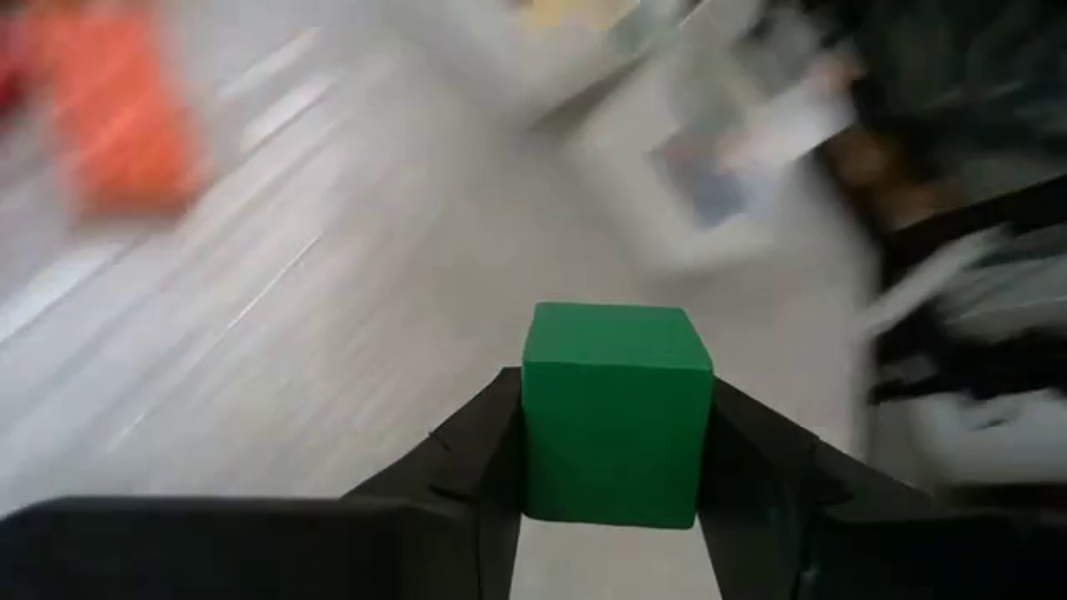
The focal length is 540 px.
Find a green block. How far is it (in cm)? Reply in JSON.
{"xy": [617, 364], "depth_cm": 8.3}
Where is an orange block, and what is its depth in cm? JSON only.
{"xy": [120, 117], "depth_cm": 16.2}
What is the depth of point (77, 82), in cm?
15.7
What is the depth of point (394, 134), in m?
0.247
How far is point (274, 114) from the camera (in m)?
0.214
